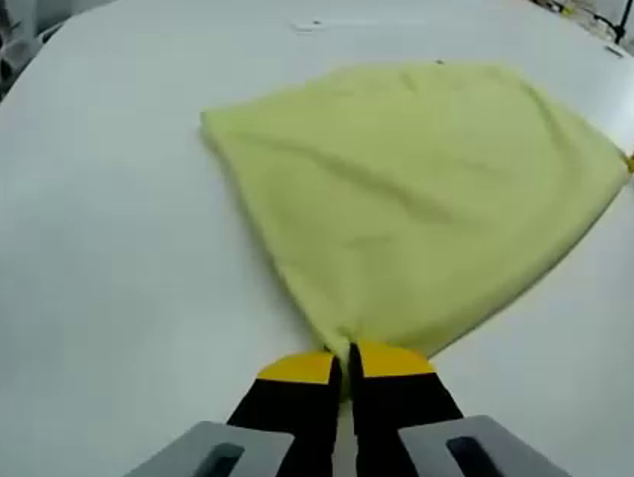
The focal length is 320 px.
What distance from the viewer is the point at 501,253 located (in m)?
0.153

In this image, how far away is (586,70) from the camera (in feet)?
1.326

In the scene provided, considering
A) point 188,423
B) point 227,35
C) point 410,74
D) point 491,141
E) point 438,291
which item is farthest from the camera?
point 227,35

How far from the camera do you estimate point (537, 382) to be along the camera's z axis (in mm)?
119

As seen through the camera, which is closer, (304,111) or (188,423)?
(188,423)

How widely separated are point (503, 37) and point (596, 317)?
0.520 m

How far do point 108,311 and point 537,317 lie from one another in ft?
0.734

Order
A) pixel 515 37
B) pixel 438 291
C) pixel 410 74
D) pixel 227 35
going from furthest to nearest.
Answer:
1. pixel 515 37
2. pixel 227 35
3. pixel 410 74
4. pixel 438 291

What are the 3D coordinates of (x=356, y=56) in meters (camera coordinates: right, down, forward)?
(0.039, -0.189, 0.295)

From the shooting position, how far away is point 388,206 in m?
0.169

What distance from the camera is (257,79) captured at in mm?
259

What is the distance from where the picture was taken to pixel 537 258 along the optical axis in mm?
152

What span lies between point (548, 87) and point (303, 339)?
42.8 cm

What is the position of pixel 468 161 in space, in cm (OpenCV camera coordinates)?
(10.2, -5.1, 19.5)

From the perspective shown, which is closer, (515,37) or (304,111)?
(304,111)

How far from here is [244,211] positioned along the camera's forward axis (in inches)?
6.91

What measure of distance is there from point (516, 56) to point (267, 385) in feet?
1.711

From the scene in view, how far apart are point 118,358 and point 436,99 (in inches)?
11.47

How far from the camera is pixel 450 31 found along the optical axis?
38.7 cm

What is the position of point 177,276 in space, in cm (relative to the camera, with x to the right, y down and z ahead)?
(-7.0, 2.0, 15.1)

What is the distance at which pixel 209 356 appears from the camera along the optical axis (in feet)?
0.427

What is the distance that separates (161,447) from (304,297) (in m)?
0.096
